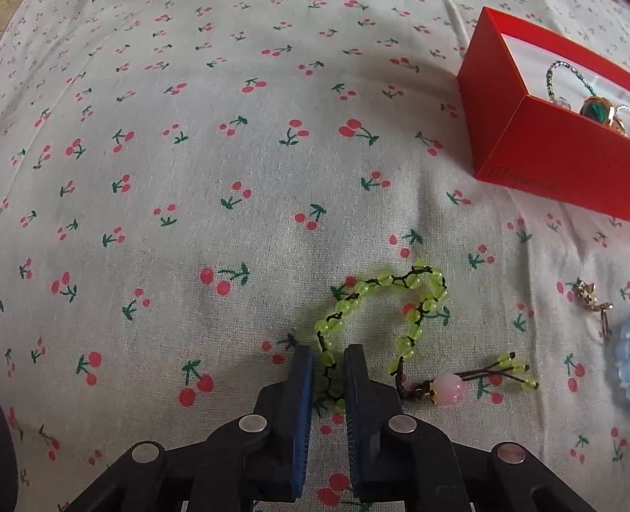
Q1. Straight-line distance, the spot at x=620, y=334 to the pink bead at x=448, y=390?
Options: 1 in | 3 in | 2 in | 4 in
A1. 4 in

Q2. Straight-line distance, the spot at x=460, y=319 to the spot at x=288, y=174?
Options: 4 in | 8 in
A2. 4 in

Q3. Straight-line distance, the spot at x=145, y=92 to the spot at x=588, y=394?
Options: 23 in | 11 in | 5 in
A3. 11 in

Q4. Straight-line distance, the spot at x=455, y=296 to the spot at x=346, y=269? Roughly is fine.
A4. 2 in

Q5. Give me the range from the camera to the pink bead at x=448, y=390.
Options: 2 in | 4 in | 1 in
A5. 4 in

